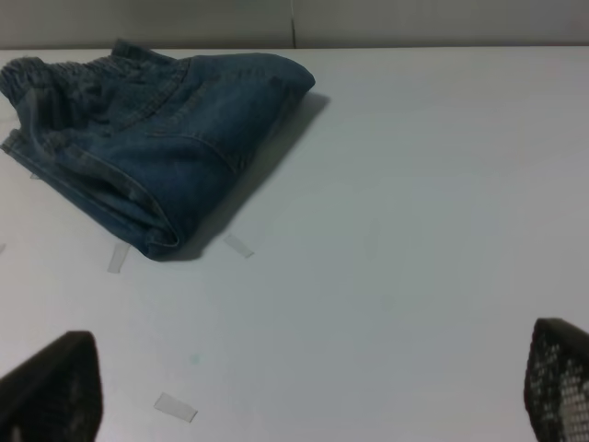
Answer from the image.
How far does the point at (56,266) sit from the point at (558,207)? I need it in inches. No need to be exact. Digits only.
16
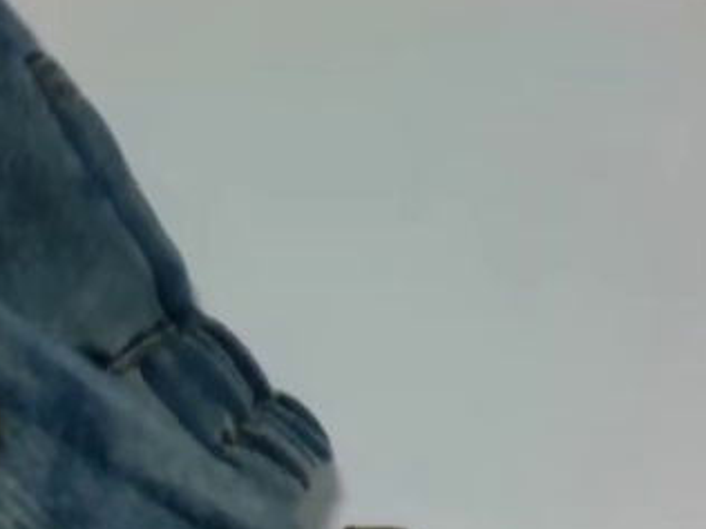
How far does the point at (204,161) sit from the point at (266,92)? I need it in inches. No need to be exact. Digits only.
1
